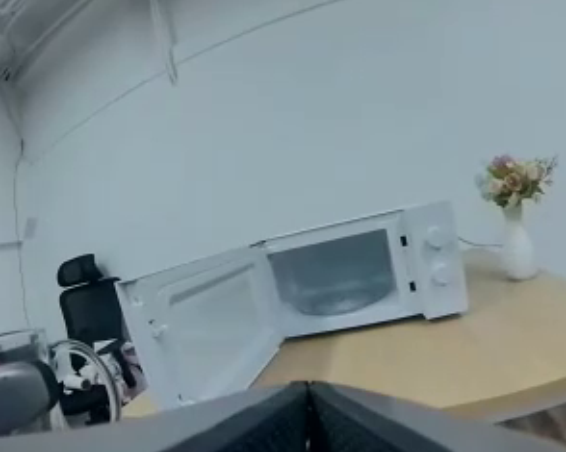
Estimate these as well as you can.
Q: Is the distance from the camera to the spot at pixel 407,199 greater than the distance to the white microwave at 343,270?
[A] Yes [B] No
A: A
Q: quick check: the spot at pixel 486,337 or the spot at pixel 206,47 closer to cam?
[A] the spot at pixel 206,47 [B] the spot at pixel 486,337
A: B
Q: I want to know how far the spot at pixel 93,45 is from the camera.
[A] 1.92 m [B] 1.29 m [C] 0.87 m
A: A
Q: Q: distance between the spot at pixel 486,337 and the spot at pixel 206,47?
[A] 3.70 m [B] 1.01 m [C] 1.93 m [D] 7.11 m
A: C
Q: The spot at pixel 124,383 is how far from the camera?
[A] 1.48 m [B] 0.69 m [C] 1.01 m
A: A
